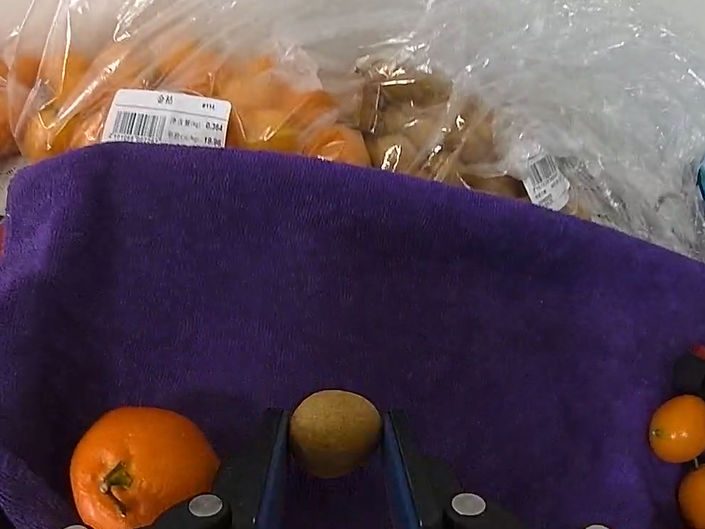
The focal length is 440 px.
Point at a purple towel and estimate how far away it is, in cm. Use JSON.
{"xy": [342, 280], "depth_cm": 16.0}
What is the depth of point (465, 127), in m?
0.177
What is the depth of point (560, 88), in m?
0.194
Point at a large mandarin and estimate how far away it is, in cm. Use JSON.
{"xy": [143, 468], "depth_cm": 8.7}
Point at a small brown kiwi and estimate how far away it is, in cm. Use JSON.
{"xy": [335, 436], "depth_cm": 11.3}
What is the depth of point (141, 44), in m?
0.156
